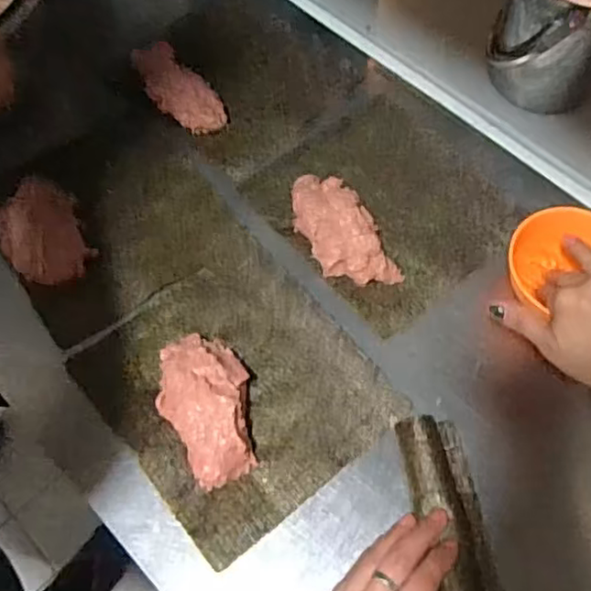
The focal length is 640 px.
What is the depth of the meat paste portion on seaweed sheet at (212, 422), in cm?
47.5
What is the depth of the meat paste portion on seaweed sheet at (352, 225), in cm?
55.0
